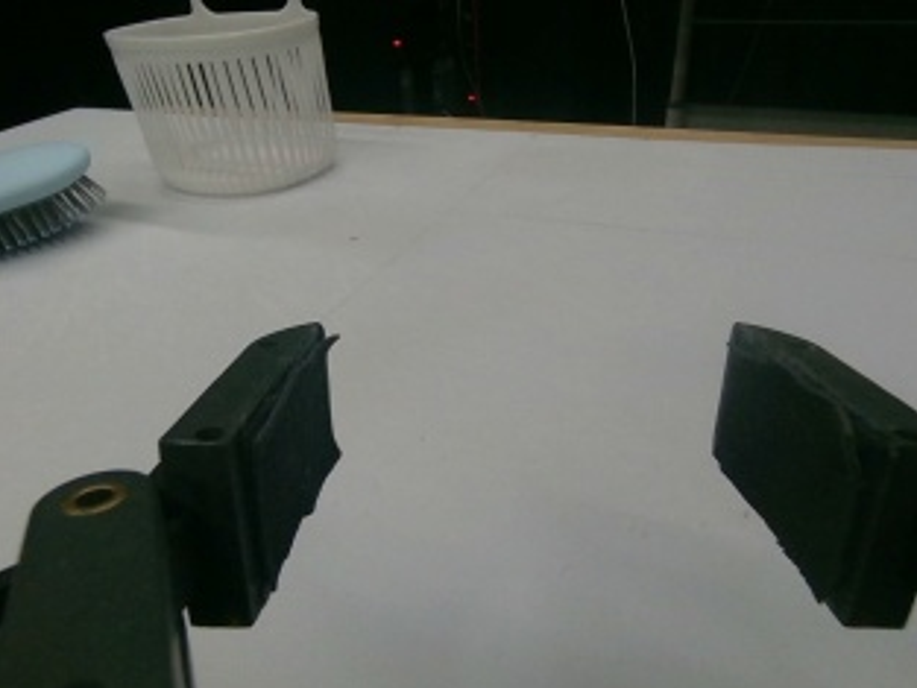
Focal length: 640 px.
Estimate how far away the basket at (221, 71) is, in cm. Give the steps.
Physical size ≈ 12.0 cm
Opposite edges: (131, 110), (326, 82)
Size in pixels = sqrt((326 - 131)^2 + (110 - 82)^2) = 197 px
Distance from the camera = focal length * physical size / size in pixels = 640 * 12.0 / 197 = 39.0 cm
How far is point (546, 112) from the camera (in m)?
1.74
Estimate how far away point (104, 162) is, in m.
0.49
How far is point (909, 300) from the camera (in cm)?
25.2
